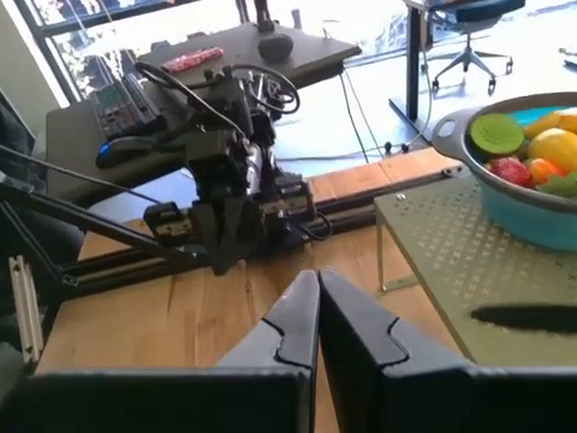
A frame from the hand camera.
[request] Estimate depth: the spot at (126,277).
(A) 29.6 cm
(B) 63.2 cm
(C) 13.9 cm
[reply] (B)
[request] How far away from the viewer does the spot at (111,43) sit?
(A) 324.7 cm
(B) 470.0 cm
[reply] (A)
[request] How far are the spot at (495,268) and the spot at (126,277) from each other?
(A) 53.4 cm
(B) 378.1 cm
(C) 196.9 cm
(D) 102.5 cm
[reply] (A)
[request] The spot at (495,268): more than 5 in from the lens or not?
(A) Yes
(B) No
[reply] (A)
